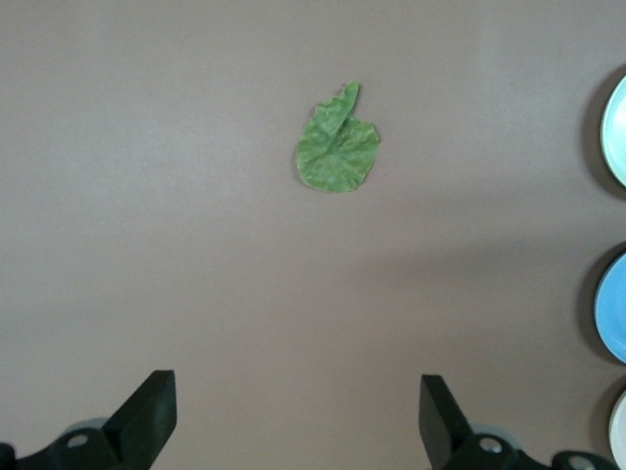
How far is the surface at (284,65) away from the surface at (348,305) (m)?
About 0.339m apart.

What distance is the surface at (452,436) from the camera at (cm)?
About 11.2cm from the camera.

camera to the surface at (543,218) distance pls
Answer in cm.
Roughly 57.4cm.

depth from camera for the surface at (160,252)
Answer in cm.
Somewhere near 58.8cm.

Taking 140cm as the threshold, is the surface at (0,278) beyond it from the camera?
nope

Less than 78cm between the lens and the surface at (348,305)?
yep

